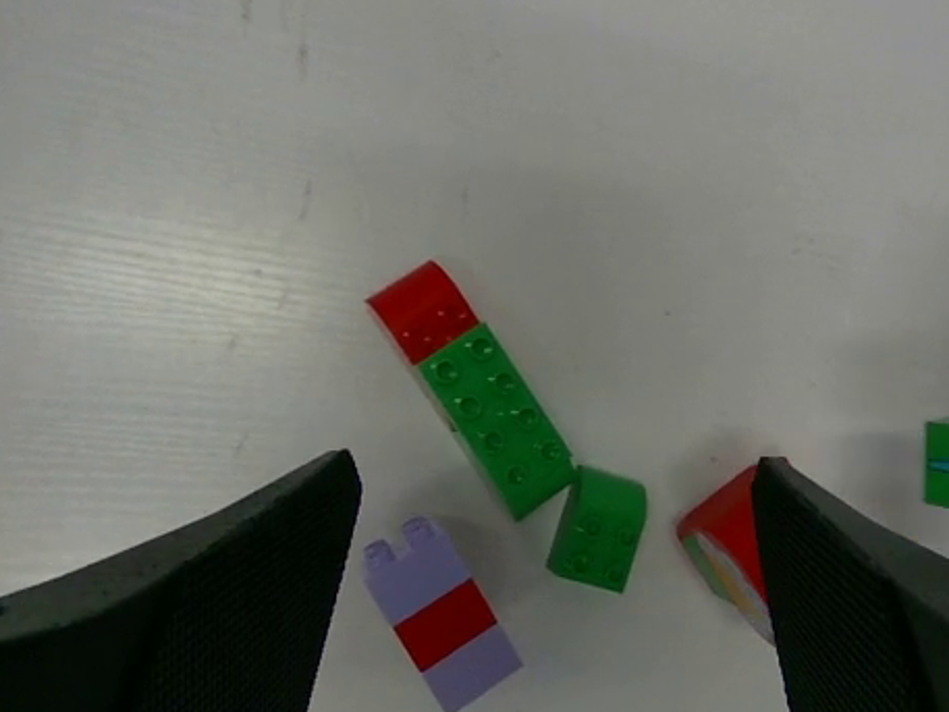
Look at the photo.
If this photo were printed on thin paper and viewed through the back against a light, would the green brick at column 472, row 376 appear to the right or left of the small green lego at column 947, row 488?
right
Taking the top-left corner as the origin, which would have the maximum y pixel coordinate, the green brick at column 472, row 376 or the small green lego at column 947, row 488?
the small green lego
If this photo were rotated 90 degrees counterclockwise, would the green brick at column 472, row 376 be below or above the small green lego at column 947, row 488?
below
